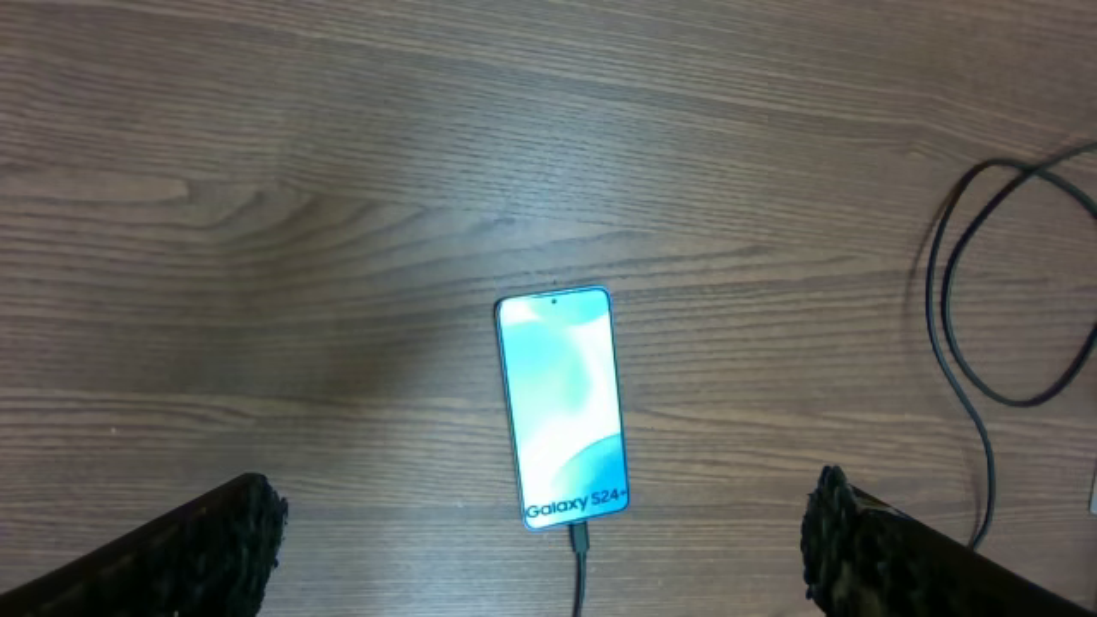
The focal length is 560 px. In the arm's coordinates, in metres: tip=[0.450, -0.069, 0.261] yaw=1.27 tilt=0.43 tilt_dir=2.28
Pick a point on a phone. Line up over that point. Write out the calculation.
Phone: at (554, 324)
Going straight down, the gripper lands at: (445, 323)
Offset right in the picture ≈ 0.070 m
Offset up in the picture ≈ -0.001 m
Picture right, in the arm's axes = (cos(yaw), sin(yaw)) = (cos(1.27), sin(1.27)) = (0.296, 0.955)
Picture up, in the arm's axes = (-sin(yaw), cos(yaw)) = (-0.955, 0.296)
Move = offset right × picture right + offset up × picture up = 0.070 × (0.296, 0.955) + (-0.001) × (-0.955, 0.296) = (0.022, 0.067) m
Target = tip + move = (0.450, -0.069) + (0.022, 0.067) = (0.472, -0.002) m
Distance to move = √(0.022² + 0.067²) = 0.071 m
Already lined up (within 0.02 m)? 0.071 ≥ 0.02, so no
